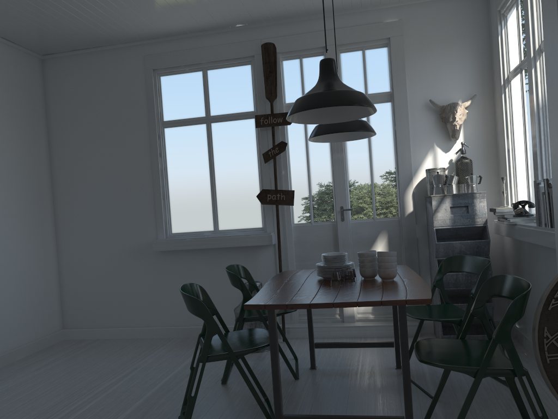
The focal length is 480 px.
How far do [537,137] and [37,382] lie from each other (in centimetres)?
498

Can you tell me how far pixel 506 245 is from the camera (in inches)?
201

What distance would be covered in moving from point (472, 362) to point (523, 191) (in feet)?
8.34

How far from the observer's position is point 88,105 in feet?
20.1

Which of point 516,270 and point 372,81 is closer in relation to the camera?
point 516,270

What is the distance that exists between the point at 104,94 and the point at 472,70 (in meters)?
4.37

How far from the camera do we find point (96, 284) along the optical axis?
20.3 ft

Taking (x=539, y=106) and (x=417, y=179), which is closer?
(x=539, y=106)

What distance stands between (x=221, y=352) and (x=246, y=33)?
3.94m

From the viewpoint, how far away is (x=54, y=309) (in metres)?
6.16

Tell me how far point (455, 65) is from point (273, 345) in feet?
12.8

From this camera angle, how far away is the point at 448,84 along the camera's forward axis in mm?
5276

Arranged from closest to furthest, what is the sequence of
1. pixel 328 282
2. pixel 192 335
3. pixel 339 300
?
pixel 339 300 < pixel 328 282 < pixel 192 335

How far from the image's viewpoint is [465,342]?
3034mm

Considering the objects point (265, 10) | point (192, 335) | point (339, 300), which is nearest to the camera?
point (339, 300)

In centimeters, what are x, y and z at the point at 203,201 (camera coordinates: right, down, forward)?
(-93, -21, 593)

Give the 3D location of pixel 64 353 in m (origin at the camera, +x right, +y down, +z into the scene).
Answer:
(-2.48, 1.56, 5.58)

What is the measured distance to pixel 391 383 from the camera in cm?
396

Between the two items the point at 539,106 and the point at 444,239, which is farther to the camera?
the point at 444,239

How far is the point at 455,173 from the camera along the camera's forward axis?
5288mm

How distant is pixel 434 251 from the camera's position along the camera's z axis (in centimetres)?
478

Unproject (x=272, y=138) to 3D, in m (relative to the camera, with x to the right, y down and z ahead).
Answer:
(-0.08, -0.92, 5.54)

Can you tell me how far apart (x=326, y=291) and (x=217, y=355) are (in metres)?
0.83
